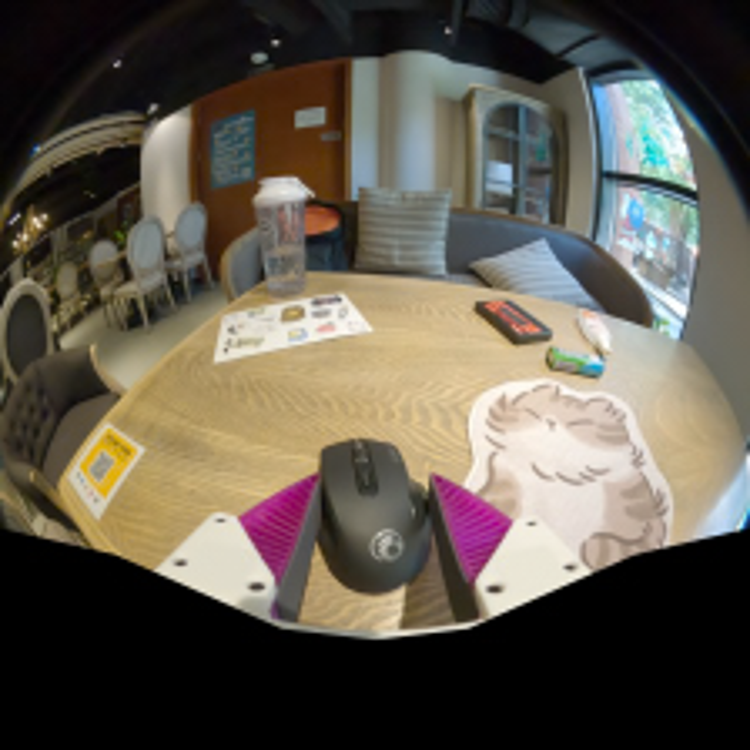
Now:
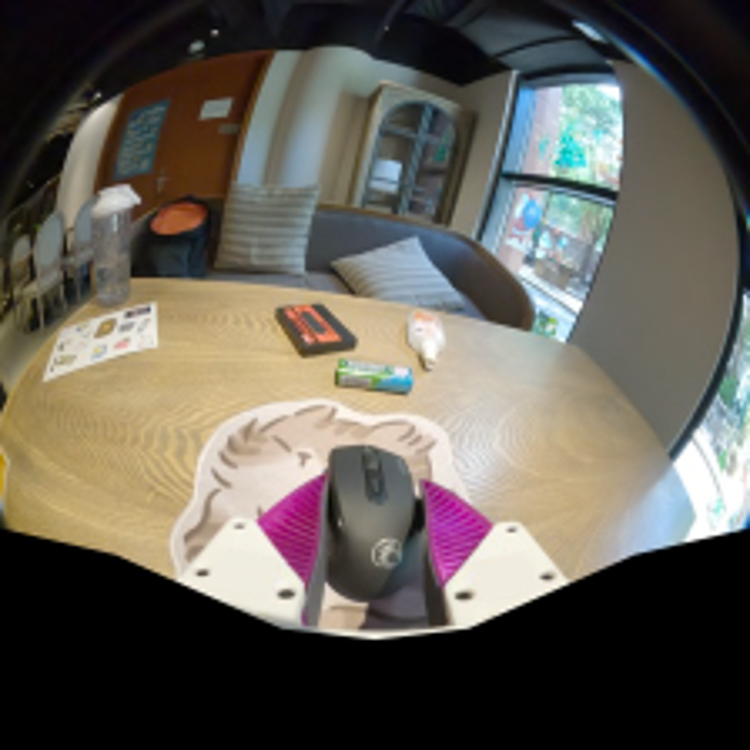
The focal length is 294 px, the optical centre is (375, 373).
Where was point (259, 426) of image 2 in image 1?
[510, 400]
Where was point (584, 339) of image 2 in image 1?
[693, 339]
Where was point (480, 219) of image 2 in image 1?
[592, 219]
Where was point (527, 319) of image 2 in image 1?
[647, 319]
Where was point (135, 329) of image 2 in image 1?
[335, 316]
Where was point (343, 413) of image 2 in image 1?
[564, 390]
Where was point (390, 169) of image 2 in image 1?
[502, 171]
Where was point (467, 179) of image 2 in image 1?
[572, 178]
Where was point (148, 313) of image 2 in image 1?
[341, 302]
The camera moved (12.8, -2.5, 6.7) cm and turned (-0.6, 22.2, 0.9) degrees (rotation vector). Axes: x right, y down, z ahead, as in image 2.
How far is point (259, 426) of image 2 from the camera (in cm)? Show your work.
Match in image 1: (510, 400)
Lens distortion: too large to triangulate
Depth ≈ 25.0 cm
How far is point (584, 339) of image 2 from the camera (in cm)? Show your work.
Match in image 1: (693, 339)
Lens distortion: too large to triangulate
Depth ≈ 96.0 cm
